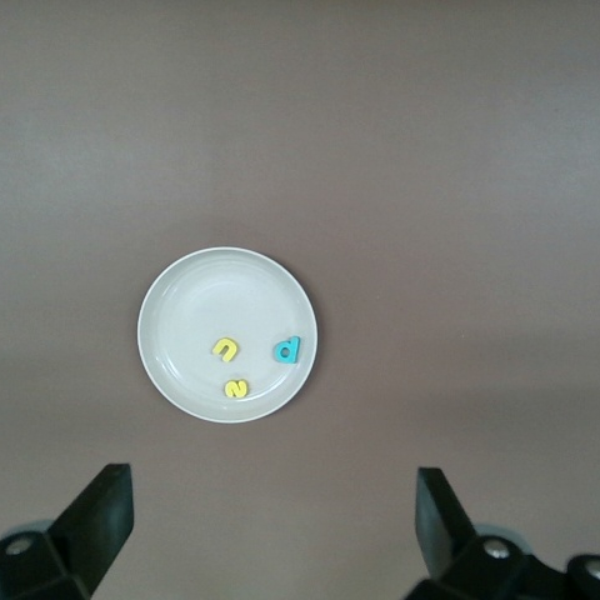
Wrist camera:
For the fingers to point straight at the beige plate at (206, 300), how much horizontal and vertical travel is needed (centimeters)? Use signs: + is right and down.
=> (-10, -2)
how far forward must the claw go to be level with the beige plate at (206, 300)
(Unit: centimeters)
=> 39
